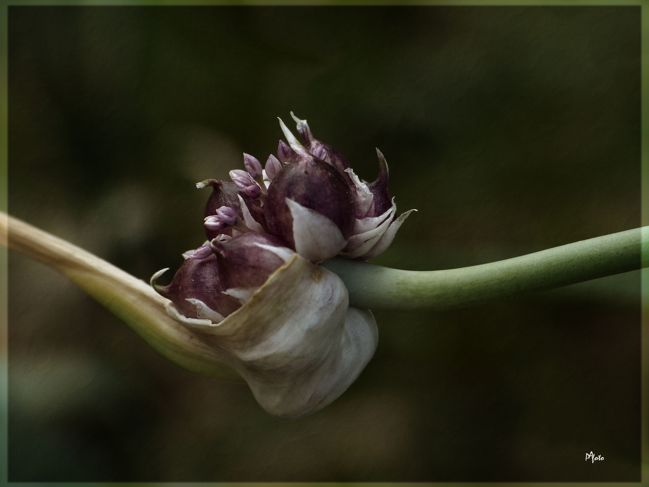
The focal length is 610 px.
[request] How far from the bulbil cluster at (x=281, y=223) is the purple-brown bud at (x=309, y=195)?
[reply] 0.006 metres
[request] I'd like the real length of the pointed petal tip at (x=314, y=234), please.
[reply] 0.010 metres
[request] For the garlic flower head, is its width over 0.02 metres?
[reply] Yes
